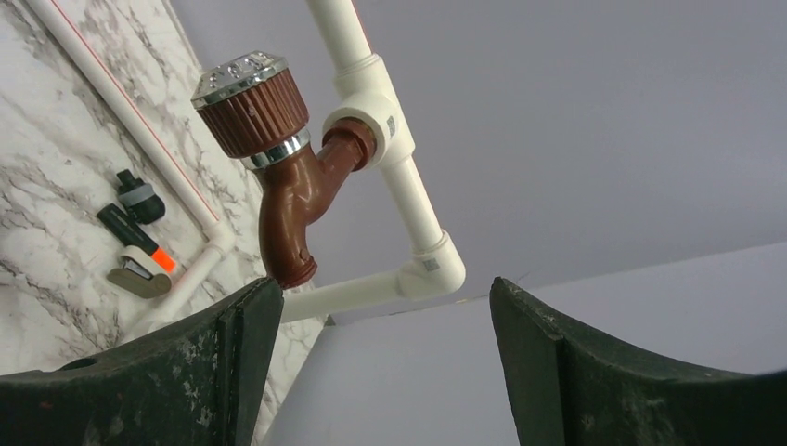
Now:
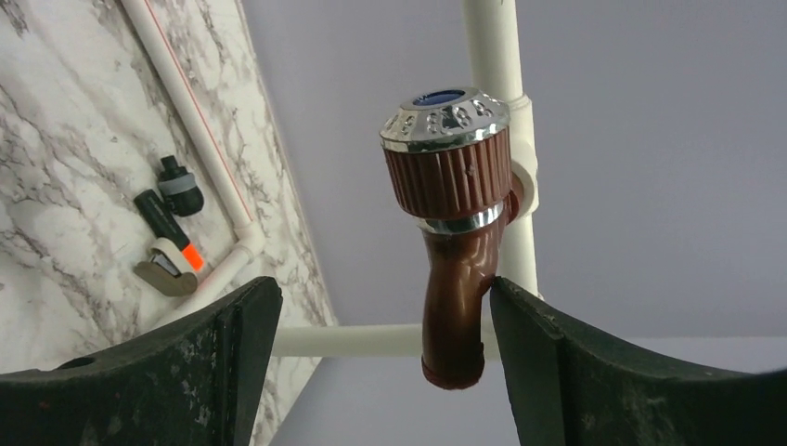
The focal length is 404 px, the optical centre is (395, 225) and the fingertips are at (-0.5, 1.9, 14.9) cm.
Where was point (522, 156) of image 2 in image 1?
[370, 106]
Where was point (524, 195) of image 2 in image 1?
[376, 138]
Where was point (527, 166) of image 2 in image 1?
[373, 113]
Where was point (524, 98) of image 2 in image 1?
[373, 56]
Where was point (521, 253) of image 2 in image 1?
[410, 193]
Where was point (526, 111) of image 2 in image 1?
[376, 68]
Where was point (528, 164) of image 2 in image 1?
[376, 111]
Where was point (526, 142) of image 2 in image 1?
[379, 94]
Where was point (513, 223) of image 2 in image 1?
[391, 166]
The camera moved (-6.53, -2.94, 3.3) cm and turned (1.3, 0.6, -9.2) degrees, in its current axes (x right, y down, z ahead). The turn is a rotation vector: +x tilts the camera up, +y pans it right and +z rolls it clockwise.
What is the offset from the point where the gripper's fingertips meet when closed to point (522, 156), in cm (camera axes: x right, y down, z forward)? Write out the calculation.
Same point in image 1: (370, 106)
Lens distortion: small
Without the rotation = (370, 106) rotated by (-1.3, -0.6, 9.2) degrees = (384, 113)
Disparity in x = 384 - 522 = -138 px
Pixels from centre = 384 - 395 = -11 px
Depth = (focal length * move right - pixels from centre * move ahead) / disparity = (404 * (-6.53) - (-11) * 3.3) / (-138) = (-2638.12 - (-36.3)) / (-138) = -2601.82 / (-138) = 18.9 cm
Right of the camera = (x - centre x) * depth / focal length = (522 - 395) * 18.9 / 404 = 5.9 cm
Down from the camera = (y - centre y) * depth / focal length = (156 - 225) * 18.9 / 404 = -3.2 cm
Offset = (right, down, depth) - fingertips = (5.9, -3.2, 18.9) - (-0.5, 1.9, 14.9) = (6.4, -5.1, 4.0) cm
Between the fingers? no
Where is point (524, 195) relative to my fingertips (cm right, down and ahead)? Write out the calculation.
Same point in image 1: (376, 138)
Lens distortion: small
Without the rotation = (376, 138) rotated by (-1.3, -0.6, 9.2) degrees = (385, 145)
Disparity in x = 385 - 524 = -139 px
Pixels from centre = 385 - 395 = -10 px
Depth = (focal length * move right - pixels from centre * move ahead) / disparity = (404 * (-6.53) - (-10) * 3.3) / (-139) = (-2638.12 - (-33)) / (-139) = -2605.12 / (-139) = 18.7 cm
Right of the camera = (x - centre x) * depth / focal length = (524 - 395) * 18.7 / 404 = 6.0 cm
Down from the camera = (y - centre y) * depth / focal length = (195 - 225) * 18.7 / 404 = -1.4 cm
Offset = (right, down, depth) - fingertips = (6.0, -1.4, 18.7) - (-0.5, 1.9, 14.9) = (6.5, -3.3, 3.8) cm
Between the fingers? no
